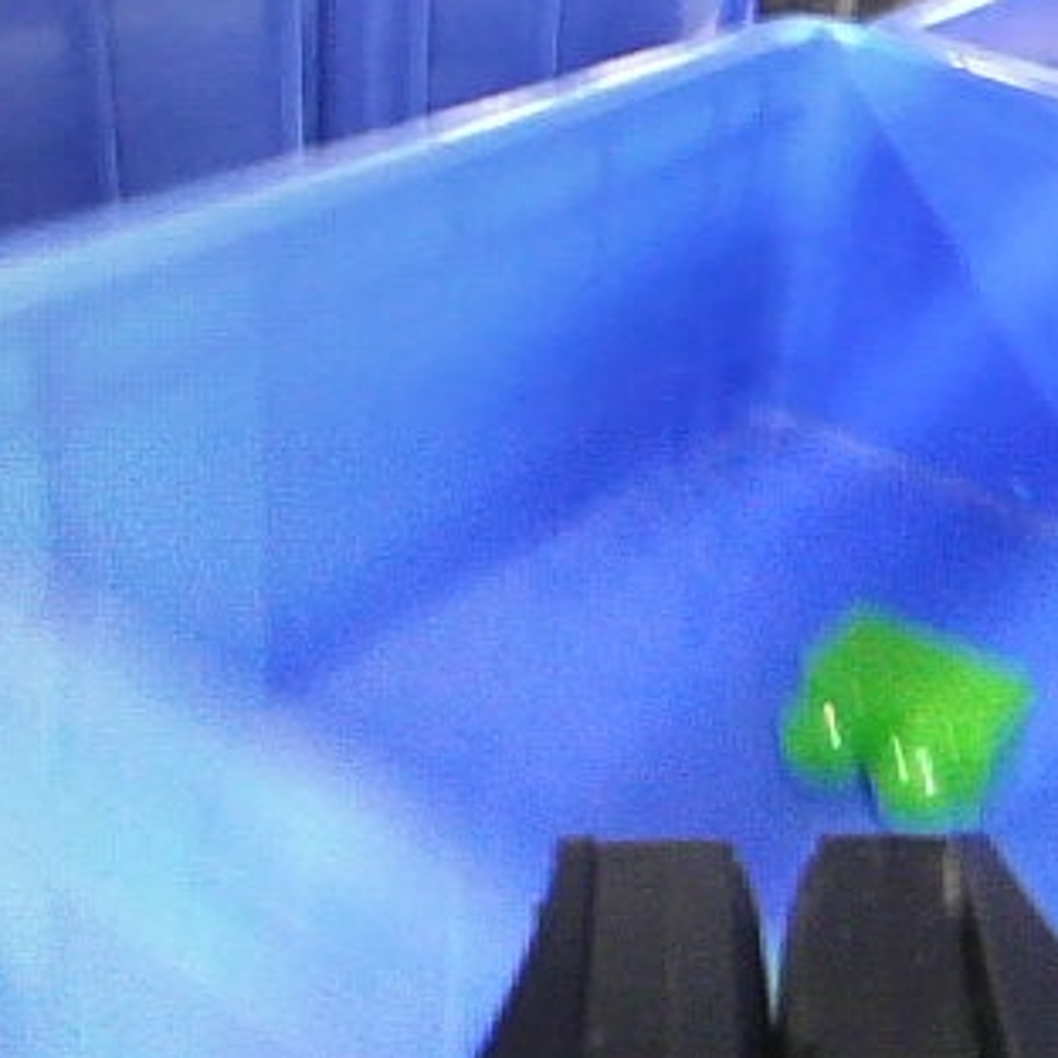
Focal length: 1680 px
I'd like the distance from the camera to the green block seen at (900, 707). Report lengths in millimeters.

I'd estimate 503 mm.

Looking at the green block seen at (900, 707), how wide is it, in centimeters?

Maybe 6.4 cm.

